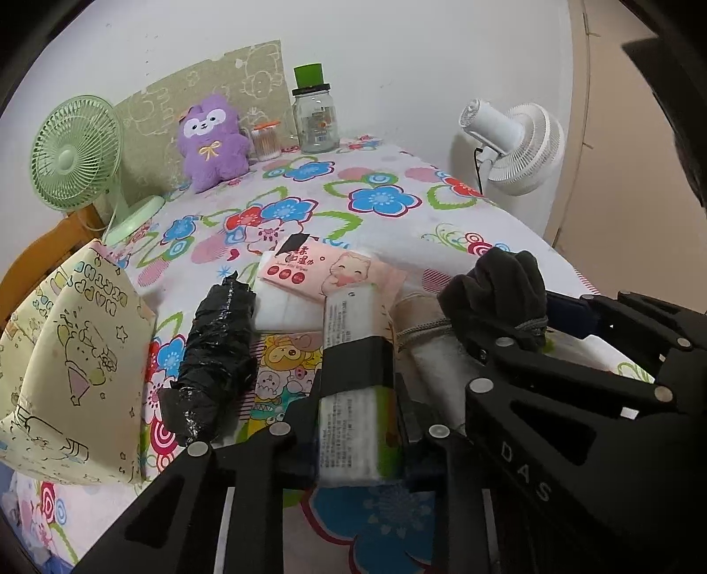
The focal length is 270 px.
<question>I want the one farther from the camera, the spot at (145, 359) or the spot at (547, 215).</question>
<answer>The spot at (547, 215).</answer>
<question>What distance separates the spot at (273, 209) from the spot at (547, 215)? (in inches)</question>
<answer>50.1 inches.</answer>
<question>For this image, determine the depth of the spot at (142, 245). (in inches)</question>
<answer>12.8 inches.</answer>
